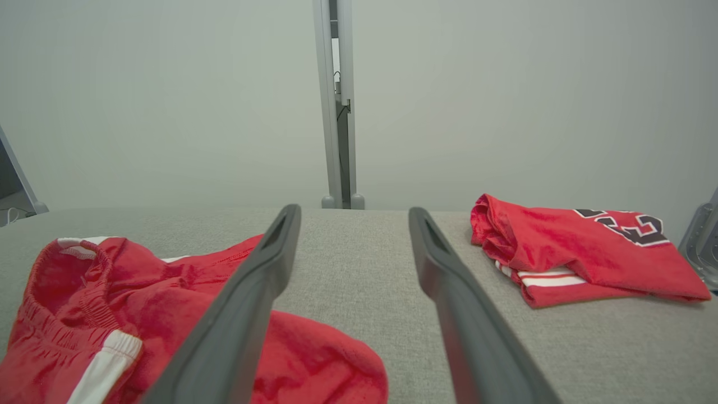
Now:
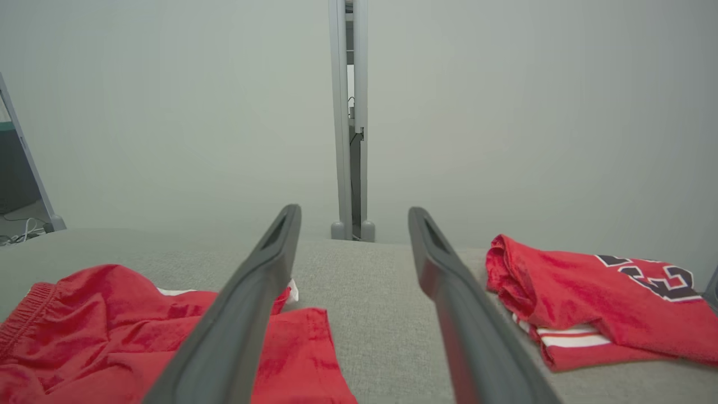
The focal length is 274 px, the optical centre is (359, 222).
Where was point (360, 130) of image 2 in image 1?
[346, 102]
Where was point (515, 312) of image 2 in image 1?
[497, 259]
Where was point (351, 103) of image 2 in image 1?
[337, 78]
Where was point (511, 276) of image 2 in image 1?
[494, 229]
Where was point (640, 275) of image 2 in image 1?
[614, 224]
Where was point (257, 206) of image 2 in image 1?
[245, 184]
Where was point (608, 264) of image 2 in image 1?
[585, 216]
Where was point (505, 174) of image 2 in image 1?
[491, 143]
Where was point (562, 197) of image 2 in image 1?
[546, 165]
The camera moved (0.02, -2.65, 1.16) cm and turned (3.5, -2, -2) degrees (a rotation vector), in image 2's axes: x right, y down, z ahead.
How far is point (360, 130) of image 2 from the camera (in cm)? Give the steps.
In image 1: (346, 102)
Lens distortion: small
With the camera's turn undone = (346, 102) rotated by (-3.5, 2, 2) degrees = (360, 121)
Disparity in y = 121 - 130 = -9 px, too small to triangulate
Depth: about 69.9 cm
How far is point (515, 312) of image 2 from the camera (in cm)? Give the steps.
In image 1: (497, 259)
Lens distortion: small
With the camera's turn undone = (497, 259) rotated by (-3.5, 2, 2) degrees = (509, 282)
Disparity in y = 282 - 312 = -30 px
Pixels from centre = 282 - 222 = 60 px
Depth = (focal length * move down - pixels from centre * move ahead) / disparity = (274 * (-2.65) - 60 * 1.16) / (-30) = (-726.1 - 69.6) / (-30) = -795.7 / (-30) = 26.5 cm
